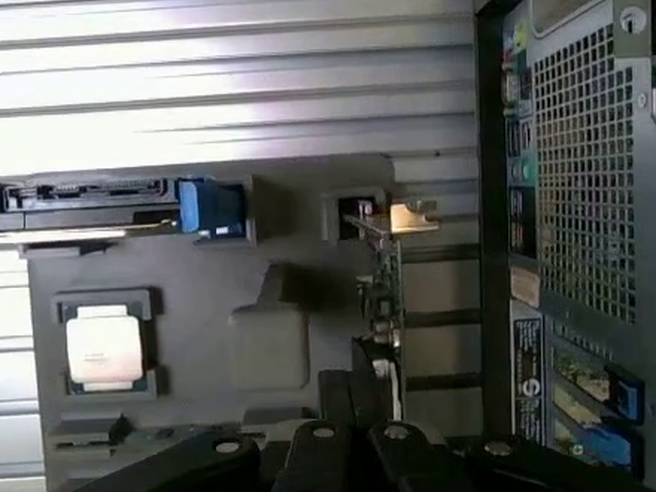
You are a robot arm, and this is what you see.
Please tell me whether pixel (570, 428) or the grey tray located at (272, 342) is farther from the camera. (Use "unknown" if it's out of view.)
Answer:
pixel (570, 428)
